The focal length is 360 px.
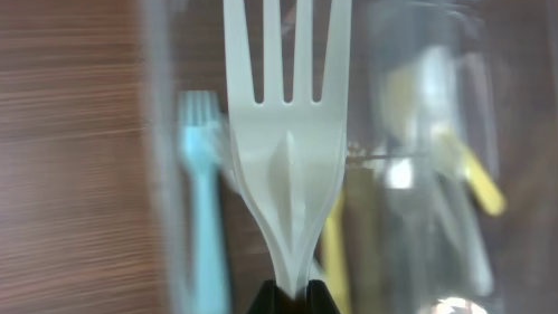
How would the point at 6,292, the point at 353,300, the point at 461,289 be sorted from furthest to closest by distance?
1. the point at 461,289
2. the point at 353,300
3. the point at 6,292

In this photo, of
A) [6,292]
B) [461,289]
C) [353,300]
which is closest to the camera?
[6,292]

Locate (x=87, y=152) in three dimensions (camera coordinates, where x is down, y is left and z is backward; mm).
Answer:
(-3, 125, -243)

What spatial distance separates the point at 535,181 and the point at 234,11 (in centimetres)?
31.0

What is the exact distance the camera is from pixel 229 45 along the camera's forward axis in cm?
26.9

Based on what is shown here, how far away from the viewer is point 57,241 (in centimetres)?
23.5

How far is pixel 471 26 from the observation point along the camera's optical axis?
0.321m

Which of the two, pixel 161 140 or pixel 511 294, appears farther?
pixel 511 294

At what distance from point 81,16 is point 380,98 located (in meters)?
0.223

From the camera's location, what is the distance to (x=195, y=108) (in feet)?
0.853

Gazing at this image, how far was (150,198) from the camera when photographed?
25.0 centimetres

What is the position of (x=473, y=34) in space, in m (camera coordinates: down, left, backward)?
(-0.111, -0.176, -0.321)

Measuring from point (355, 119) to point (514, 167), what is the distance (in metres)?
0.167

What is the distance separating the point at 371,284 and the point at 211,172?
6.03 inches

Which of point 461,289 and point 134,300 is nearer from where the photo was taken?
point 134,300

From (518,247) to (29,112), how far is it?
404 mm

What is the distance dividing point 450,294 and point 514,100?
0.189 metres

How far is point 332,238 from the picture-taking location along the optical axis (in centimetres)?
27.3

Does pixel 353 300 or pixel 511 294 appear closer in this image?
pixel 353 300

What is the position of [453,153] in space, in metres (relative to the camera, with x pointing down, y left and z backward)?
(-0.003, -0.151, -0.305)

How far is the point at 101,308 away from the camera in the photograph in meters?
0.238

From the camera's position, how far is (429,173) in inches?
11.77

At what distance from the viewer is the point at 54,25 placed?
243 mm
